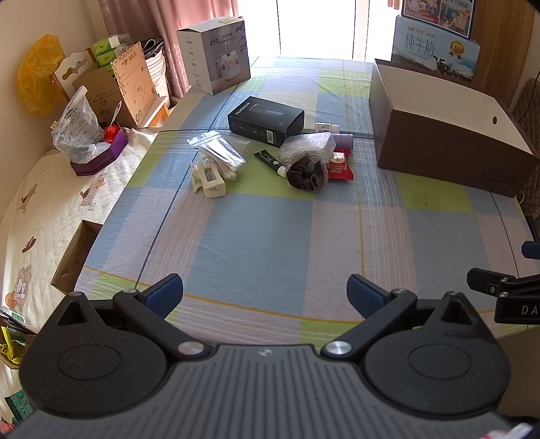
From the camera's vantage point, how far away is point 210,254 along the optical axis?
324 mm

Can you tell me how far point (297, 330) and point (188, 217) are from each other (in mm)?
224

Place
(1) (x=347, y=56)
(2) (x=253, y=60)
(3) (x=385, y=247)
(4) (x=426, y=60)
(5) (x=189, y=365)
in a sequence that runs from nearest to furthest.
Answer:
(5) (x=189, y=365) < (3) (x=385, y=247) < (4) (x=426, y=60) < (2) (x=253, y=60) < (1) (x=347, y=56)

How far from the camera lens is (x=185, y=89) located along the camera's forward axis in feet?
5.221

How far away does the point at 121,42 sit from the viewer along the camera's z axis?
3.290ft

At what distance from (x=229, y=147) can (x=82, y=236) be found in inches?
20.33

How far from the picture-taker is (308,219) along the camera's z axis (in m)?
0.348

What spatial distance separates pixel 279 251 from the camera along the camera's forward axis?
0.321 metres

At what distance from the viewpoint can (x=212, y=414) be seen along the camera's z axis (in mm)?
38

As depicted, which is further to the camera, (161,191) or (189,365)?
(161,191)

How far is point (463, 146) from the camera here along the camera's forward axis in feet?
0.986

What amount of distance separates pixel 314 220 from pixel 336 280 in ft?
0.305

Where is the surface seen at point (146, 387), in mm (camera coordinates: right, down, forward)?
(-27, 39, 42)

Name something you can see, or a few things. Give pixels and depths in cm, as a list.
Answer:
- empty brown box [449, 149]: 31.6 cm
- dark scrunchie [307, 174]: 36.0 cm
- purple tray [101, 155]: 87.9 cm
- green tube [270, 159]: 41.0 cm
- red snack packet [340, 165]: 37.7 cm
- black box [266, 122]: 42.8 cm

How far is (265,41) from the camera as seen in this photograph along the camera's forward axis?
4.834 ft

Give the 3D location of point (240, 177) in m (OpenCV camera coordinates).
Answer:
(-0.041, -0.063, 0.408)

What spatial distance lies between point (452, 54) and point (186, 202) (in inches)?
31.70

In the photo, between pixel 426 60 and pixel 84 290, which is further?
pixel 426 60
